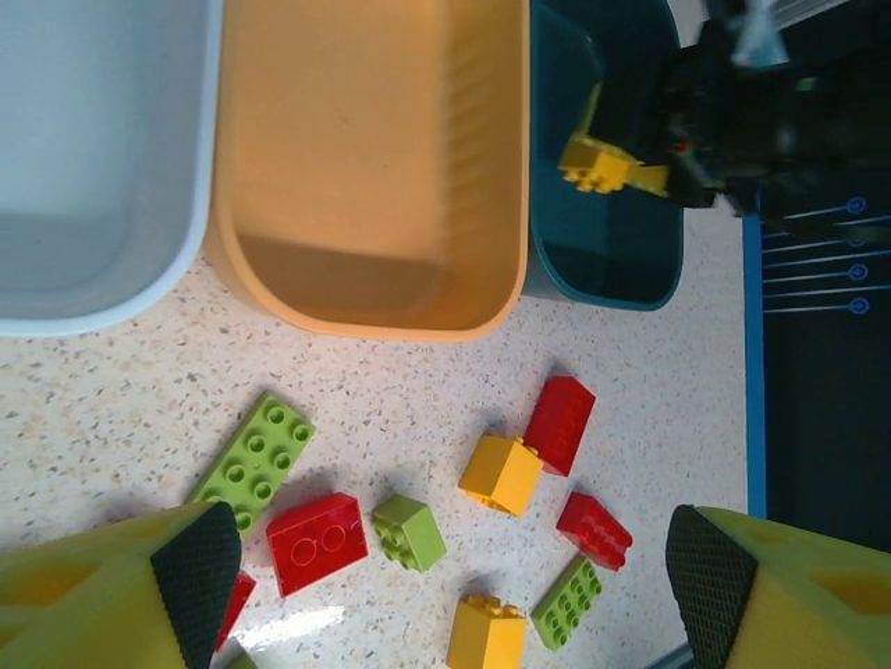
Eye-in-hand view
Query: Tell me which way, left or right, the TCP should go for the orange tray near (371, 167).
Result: left
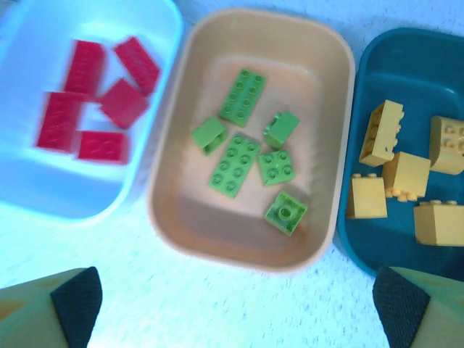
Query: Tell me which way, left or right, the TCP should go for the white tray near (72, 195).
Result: left
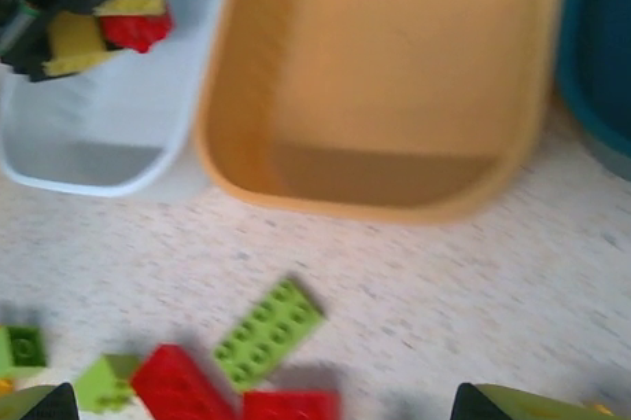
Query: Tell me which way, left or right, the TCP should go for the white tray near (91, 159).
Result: left
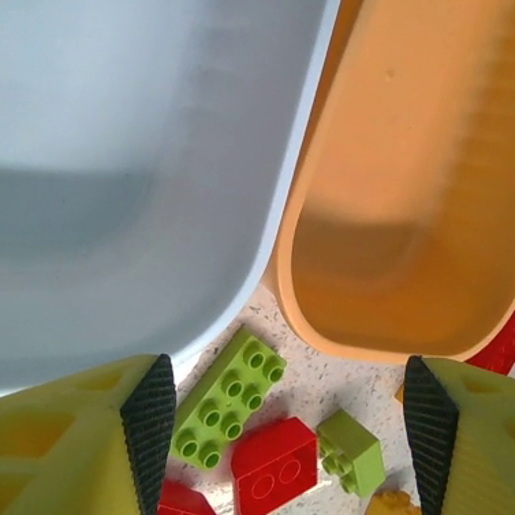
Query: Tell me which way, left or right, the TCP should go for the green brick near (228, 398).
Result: left
